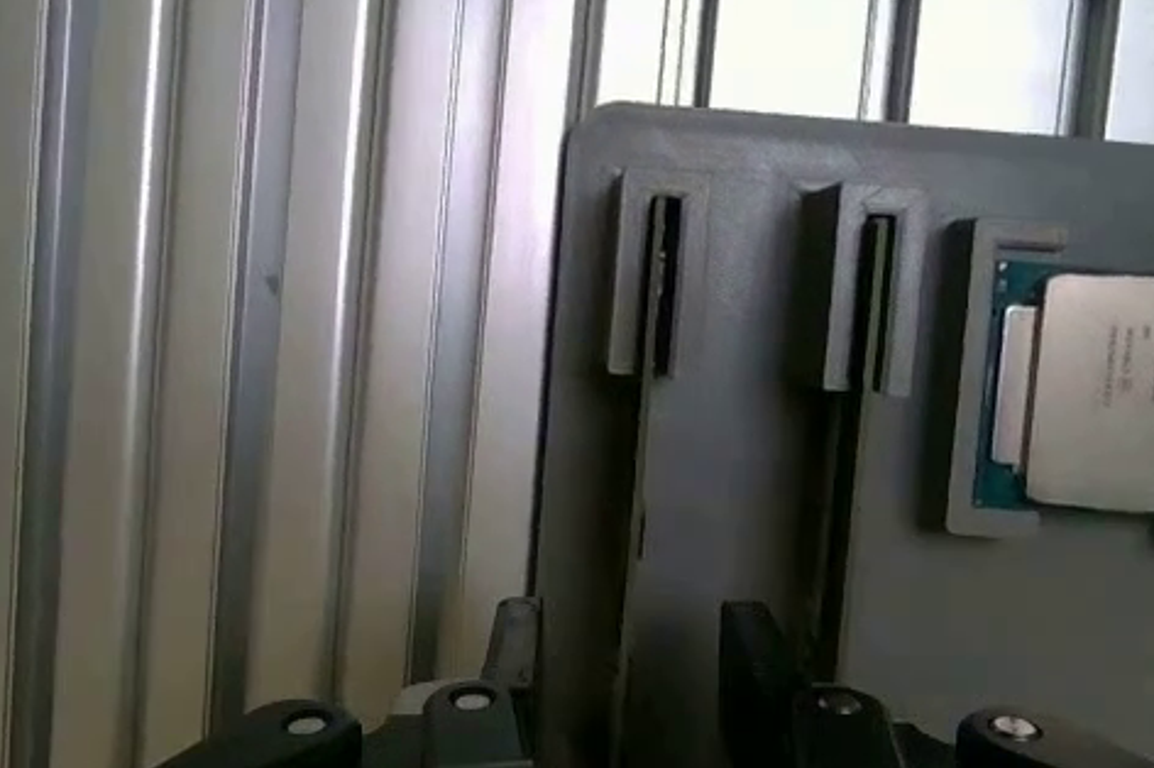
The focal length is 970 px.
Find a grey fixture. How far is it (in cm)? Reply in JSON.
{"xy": [739, 492], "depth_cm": 18.4}
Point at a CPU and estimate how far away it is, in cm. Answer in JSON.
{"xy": [1128, 387], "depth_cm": 17.0}
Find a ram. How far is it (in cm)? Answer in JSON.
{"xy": [636, 492], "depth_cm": 17.7}
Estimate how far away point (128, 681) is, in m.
0.19
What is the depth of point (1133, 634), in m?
0.19
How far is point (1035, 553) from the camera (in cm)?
18.5
